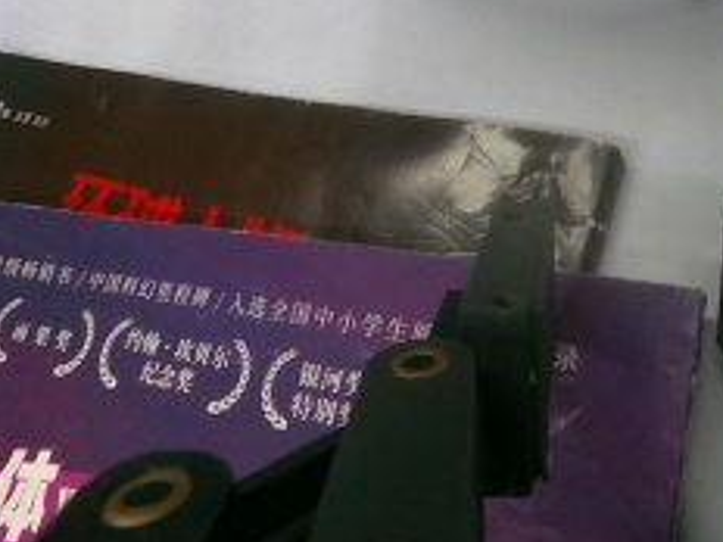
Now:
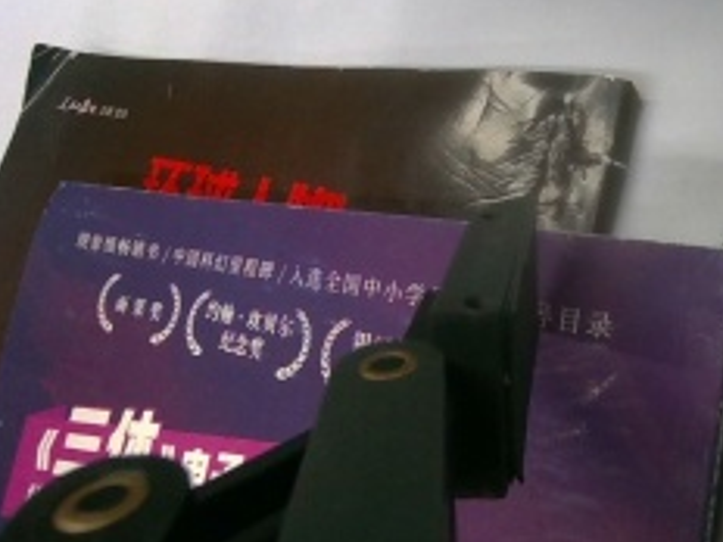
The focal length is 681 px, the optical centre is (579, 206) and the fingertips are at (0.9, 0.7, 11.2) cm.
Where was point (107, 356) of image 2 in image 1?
out of view
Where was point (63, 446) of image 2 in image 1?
out of view
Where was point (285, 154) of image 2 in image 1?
[237, 184]
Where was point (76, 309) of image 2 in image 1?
out of view
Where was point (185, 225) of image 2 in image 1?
[107, 248]
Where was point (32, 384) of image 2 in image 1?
out of view
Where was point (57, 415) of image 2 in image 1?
out of view
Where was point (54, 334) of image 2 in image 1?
out of view
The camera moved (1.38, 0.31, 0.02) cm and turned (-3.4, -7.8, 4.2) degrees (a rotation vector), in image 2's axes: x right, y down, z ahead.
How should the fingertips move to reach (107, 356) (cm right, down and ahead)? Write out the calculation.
Same point in image 1: out of view, so can't triangulate
Depth by eye ≈ 15.8 cm
Right of the camera ≈ -11.1 cm
Down from the camera ≈ 3.5 cm
From the fingertips = (right, down, depth) - fingertips = (-11.1, 3.5, 15.8) - (0.9, 0.7, 11.2) = (-12.0, 2.8, 4.6) cm
Between the fingers? no
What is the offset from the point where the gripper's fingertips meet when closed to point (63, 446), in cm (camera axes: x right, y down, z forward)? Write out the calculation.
Same point in image 1: out of view, so can't triangulate
Depth by eye ≈ 15.5 cm
Right of the camera ≈ -11.9 cm
Down from the camera ≈ 5.5 cm
From the fingertips = (right, down, depth) - fingertips = (-11.9, 5.5, 15.5) - (0.9, 0.7, 11.2) = (-12.8, 4.8, 4.3) cm
Between the fingers? no
